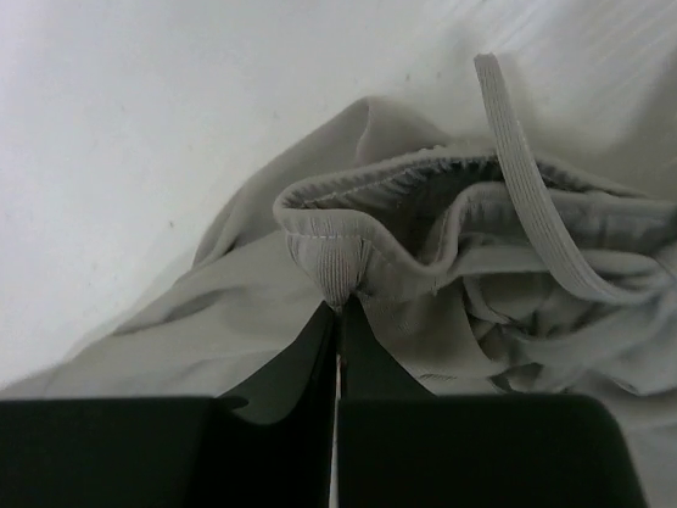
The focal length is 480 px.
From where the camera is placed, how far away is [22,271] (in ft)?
1.04

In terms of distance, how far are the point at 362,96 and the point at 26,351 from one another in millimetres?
334

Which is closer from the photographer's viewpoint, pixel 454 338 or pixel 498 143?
pixel 498 143

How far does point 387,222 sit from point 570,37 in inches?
3.10

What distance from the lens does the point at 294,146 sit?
0.621ft

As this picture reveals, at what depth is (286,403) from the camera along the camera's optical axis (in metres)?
0.07

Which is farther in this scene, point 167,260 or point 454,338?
point 167,260

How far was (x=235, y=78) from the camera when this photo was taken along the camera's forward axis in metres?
0.19

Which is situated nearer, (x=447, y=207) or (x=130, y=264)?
(x=447, y=207)

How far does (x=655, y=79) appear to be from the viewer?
130 mm

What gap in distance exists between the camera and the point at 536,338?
0.16 meters

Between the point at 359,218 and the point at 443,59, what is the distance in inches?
2.37

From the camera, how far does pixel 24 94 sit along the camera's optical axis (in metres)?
0.24

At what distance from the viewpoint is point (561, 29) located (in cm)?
13.5

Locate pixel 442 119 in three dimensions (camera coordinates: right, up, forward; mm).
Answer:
(35, 45, 160)

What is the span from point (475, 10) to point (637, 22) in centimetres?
4.5

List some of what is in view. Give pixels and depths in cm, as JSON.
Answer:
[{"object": "gathered waistband", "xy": [333, 256], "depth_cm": 14.5}, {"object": "flat ribbed drawstring", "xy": [520, 151], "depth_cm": 13.7}]

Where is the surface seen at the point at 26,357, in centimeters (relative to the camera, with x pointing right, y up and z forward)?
(-23.5, -7.8, 36.8)
